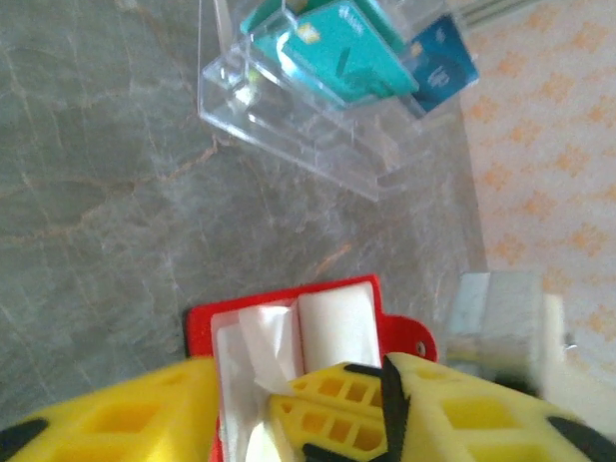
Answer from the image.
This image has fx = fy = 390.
the card holder near (292,111) further than 35 cm from cam
Return a boolean. Answer: False
depth of the spot at pixel (338,367) Answer: 19 cm
What distance is there between the card holder near (292,111) and the spot at pixel (124,379)? Answer: 18 cm
Check: the spot at pixel (5,220) nearer than 5 cm to camera? Return a boolean. Answer: False
In this picture, how far from the camera is the spot at pixel (46,204)? Answer: 12 cm
